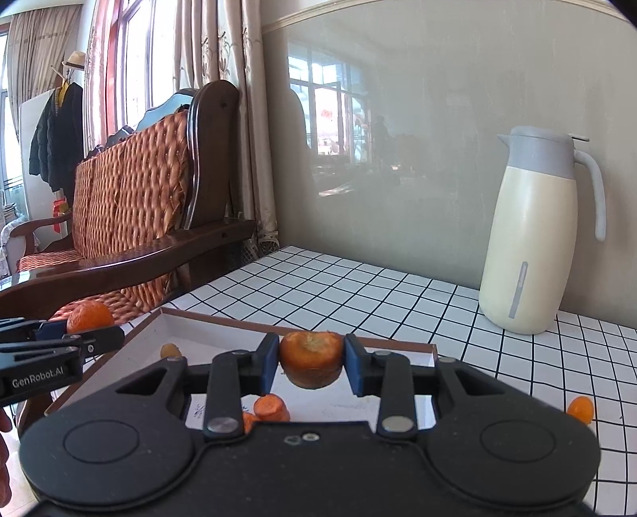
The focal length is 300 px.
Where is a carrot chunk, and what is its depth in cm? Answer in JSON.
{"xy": [311, 360], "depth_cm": 12.1}
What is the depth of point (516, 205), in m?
0.299
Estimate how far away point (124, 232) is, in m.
0.786
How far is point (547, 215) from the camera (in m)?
0.269
